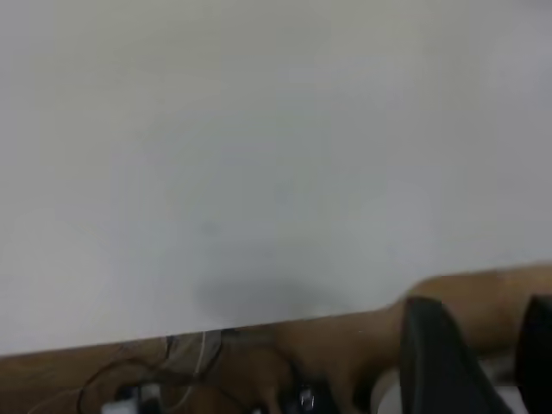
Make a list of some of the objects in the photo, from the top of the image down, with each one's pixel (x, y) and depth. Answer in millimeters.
- black cable: [170, 341], 516 mm
- black cable: [297, 376], 500 mm

